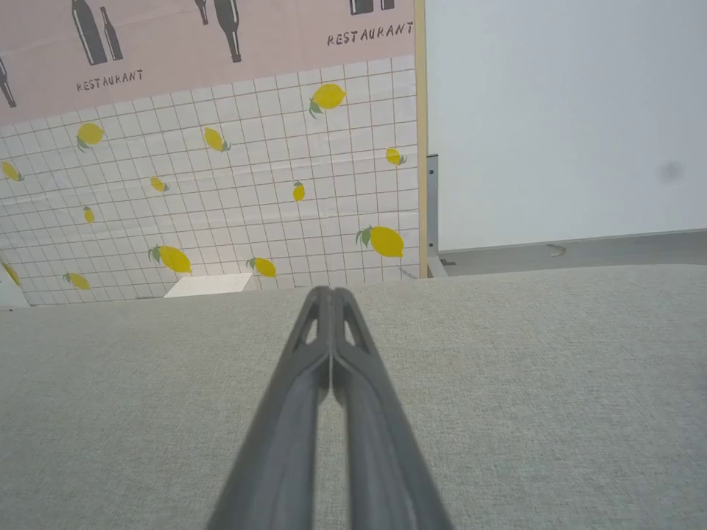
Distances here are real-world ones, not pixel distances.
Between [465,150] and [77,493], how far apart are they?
3.380 feet

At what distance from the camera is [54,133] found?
827mm

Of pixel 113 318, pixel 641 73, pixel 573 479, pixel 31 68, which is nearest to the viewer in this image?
pixel 573 479

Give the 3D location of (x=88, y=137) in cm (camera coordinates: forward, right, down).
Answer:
(83.1, -65.8, -32.0)

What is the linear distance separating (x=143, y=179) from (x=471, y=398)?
927mm

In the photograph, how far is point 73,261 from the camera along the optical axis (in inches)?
39.27

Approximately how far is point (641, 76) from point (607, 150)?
0.181 meters

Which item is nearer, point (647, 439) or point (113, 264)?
point (647, 439)

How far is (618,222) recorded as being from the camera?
3.556 feet

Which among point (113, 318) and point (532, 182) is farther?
point (532, 182)

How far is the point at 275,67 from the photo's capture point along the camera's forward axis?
2.489ft

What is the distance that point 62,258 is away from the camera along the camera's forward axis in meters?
0.997

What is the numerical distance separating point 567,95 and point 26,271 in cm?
161.4

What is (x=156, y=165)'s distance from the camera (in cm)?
86.0

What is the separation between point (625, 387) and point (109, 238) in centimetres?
112.9

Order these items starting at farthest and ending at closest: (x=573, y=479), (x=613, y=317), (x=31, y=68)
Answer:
(x=31, y=68) > (x=613, y=317) > (x=573, y=479)

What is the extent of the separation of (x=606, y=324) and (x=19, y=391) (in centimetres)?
53.3

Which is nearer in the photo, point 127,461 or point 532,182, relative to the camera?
point 127,461

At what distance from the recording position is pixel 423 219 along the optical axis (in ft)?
2.949

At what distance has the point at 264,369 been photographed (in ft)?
1.020

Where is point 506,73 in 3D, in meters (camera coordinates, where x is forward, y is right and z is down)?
(0.917, 0.375, -0.471)

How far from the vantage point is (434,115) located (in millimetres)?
963

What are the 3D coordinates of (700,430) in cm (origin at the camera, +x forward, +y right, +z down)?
(22.6, 20.5, 9.9)
